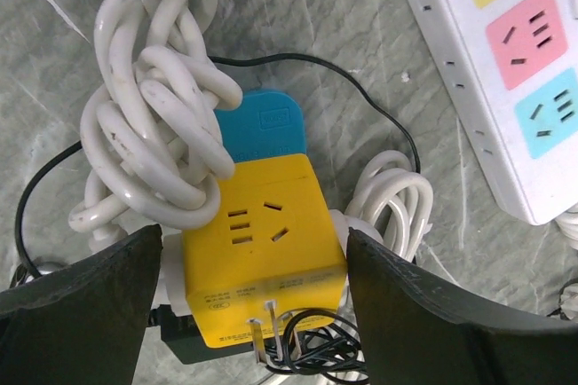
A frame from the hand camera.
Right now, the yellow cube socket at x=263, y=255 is 0.016 meters from the gripper tips.
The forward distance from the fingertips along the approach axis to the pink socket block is 0.083 meters.
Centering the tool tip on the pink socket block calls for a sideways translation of 0.122 meters right.
